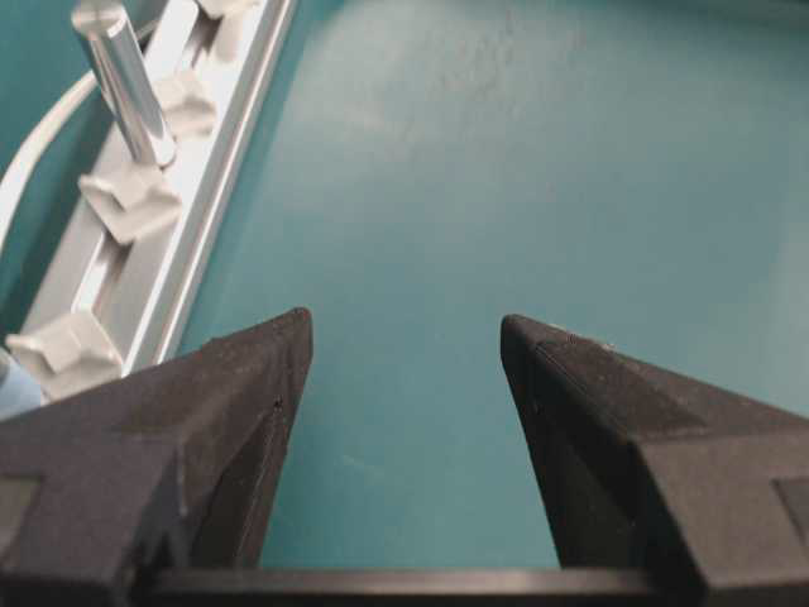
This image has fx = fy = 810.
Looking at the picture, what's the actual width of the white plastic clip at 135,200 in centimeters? 1.9
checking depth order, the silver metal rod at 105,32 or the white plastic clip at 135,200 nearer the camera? silver metal rod
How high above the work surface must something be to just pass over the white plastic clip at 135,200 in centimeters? 3.9
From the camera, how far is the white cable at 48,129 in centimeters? 25.6
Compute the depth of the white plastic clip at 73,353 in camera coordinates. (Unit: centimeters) 18.8
